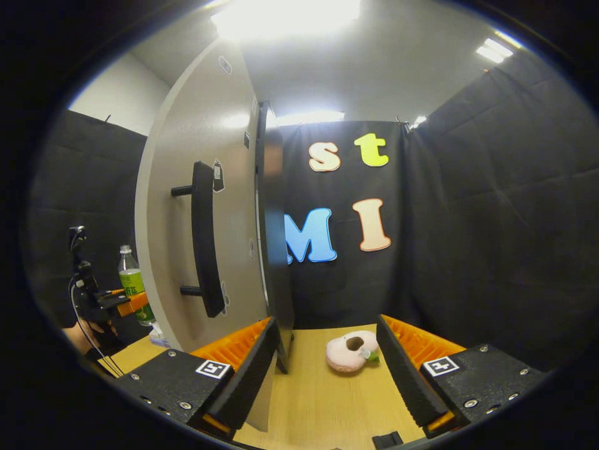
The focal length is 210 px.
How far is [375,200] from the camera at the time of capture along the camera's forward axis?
3.378 feet

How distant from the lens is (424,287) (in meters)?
0.783

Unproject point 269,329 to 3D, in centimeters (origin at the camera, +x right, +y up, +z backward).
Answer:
(-2.4, -8.3, -12.3)

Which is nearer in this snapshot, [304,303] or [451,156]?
[451,156]

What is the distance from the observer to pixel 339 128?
1.177m

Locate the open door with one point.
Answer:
(200, 206)

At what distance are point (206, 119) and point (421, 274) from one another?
1.043 metres

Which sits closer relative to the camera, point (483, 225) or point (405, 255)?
point (483, 225)

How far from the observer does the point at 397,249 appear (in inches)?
37.44

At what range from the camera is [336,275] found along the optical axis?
979mm

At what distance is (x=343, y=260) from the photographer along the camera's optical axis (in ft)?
3.238

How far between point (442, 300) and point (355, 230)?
591 millimetres

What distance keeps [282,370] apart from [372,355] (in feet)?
1.014

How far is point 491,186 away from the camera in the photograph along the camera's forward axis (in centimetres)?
47.3

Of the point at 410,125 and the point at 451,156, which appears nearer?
the point at 451,156

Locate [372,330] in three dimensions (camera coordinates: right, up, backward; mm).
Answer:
(326, -564, -774)

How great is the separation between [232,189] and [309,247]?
0.744m

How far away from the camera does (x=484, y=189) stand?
51.2 cm
